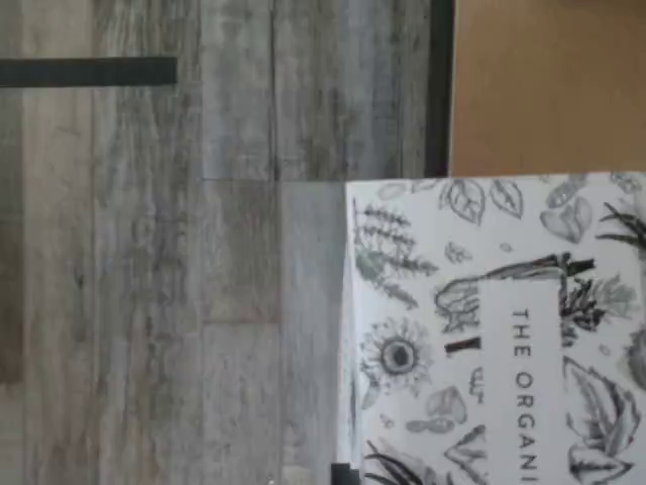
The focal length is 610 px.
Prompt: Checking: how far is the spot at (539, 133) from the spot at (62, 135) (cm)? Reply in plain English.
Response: roughly 30cm

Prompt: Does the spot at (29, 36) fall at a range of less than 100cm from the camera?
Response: yep

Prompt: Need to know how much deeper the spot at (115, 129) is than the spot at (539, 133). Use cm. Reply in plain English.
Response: I'd say 7cm.

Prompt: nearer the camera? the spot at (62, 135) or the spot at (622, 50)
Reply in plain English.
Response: That's the spot at (622, 50).

